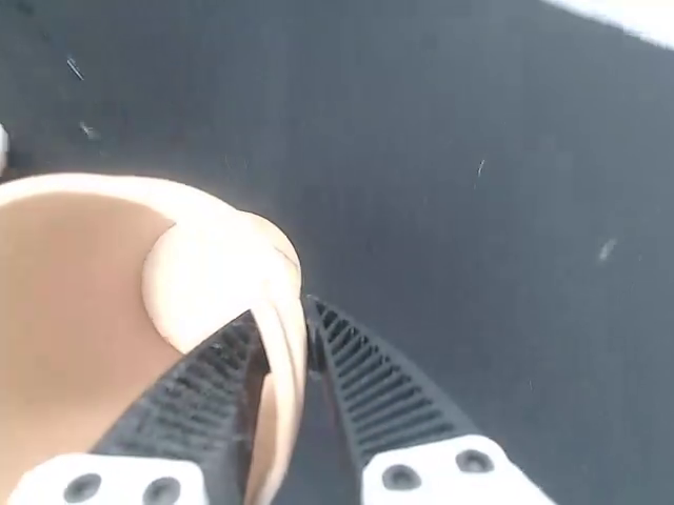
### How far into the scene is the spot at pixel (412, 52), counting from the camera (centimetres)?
32.1 centimetres or so.

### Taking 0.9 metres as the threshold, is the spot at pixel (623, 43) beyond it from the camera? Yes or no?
No

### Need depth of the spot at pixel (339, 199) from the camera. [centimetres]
29.3 centimetres, roughly.

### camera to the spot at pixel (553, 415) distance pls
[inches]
Roughly 12.4 inches from the viewpoint.

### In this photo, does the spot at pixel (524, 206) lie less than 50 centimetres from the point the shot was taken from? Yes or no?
Yes

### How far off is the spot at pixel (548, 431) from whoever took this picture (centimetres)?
It's about 31.3 centimetres away.

